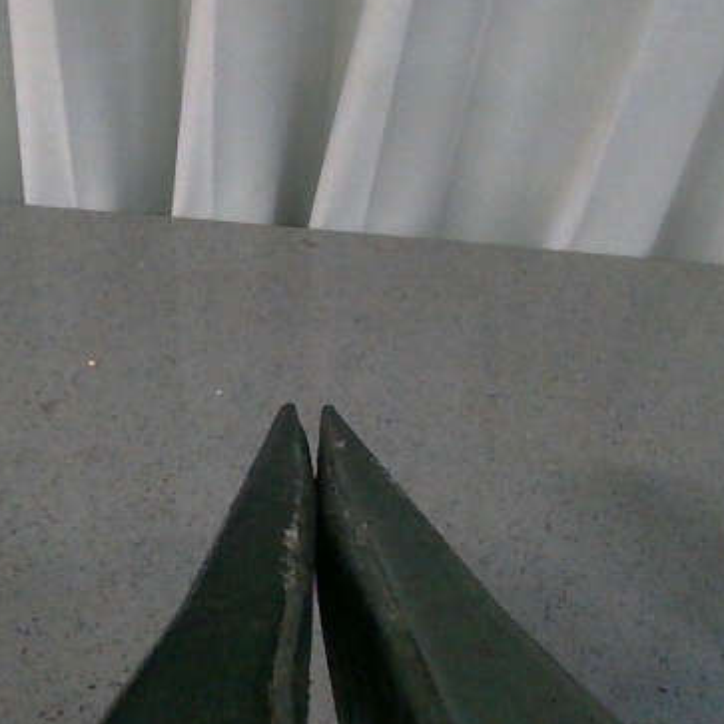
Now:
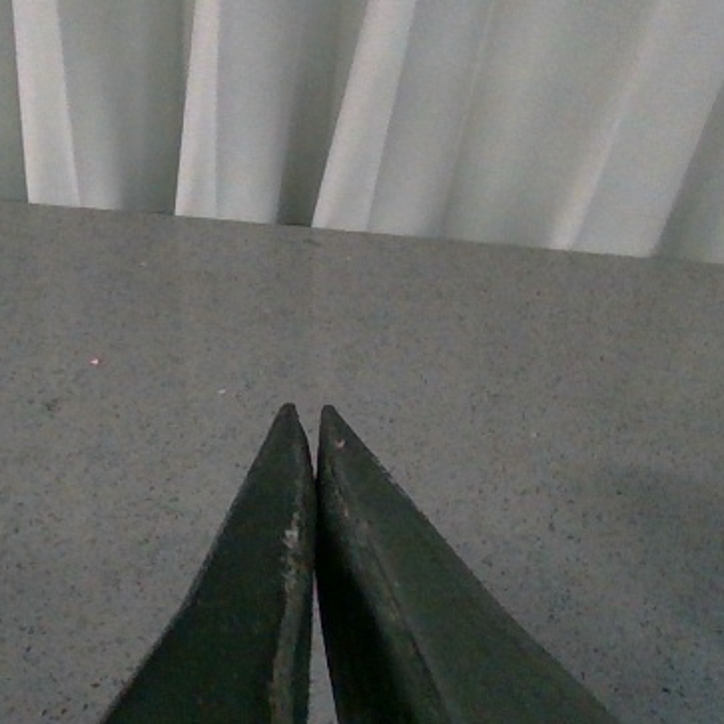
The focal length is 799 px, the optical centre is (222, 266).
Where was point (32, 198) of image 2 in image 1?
[29, 200]
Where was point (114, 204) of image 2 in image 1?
[111, 206]
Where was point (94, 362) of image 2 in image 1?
[91, 363]
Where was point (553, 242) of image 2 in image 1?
[550, 242]
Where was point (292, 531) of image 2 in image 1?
on the gripper
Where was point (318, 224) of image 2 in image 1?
[314, 225]
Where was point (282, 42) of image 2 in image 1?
[278, 43]
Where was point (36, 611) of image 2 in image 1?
[33, 613]
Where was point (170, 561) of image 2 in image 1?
[166, 562]
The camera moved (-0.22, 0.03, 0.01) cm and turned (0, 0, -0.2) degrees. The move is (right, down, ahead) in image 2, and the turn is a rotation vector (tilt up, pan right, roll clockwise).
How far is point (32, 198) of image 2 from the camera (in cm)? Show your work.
Match in image 1: (29, 200)
Lens distortion: small
With the camera's turn undone = (29, 200) rotated by (0, 0, 0.2) degrees = (29, 199)
Disparity in x = 29 - 32 = -3 px, too small to triangulate
Depth: about 71.3 cm
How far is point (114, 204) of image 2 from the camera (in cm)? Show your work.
Match in image 1: (111, 206)
Lens distortion: small
With the camera's turn undone = (111, 206) rotated by (0, 0, 0.2) degrees = (111, 206)
Disparity in x = 111 - 114 = -3 px, too small to triangulate
Depth: about 70.1 cm
